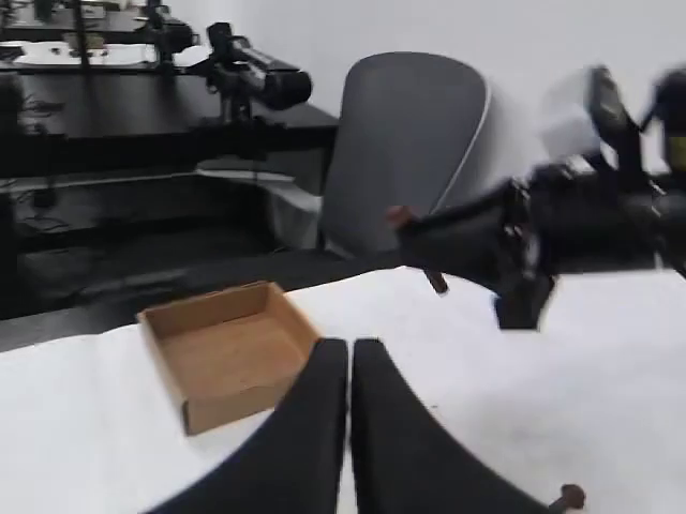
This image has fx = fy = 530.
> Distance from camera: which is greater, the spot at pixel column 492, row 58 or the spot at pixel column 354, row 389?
The more distant is the spot at pixel column 492, row 58.
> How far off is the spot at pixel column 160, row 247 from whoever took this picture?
2297 mm or so.
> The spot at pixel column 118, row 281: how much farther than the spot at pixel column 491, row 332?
Looks like 1397 mm.
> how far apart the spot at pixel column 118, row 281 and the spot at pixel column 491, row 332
That's roughly 1747 mm.
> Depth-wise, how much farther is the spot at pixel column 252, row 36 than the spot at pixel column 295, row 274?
Just about 1389 mm.
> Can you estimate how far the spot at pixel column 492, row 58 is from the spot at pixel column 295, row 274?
That's roughly 617 mm.
